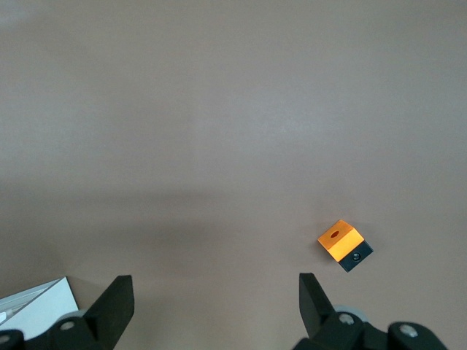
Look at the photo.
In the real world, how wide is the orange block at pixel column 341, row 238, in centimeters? 7.1 centimeters
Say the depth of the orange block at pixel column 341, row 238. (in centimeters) 57.2 centimeters
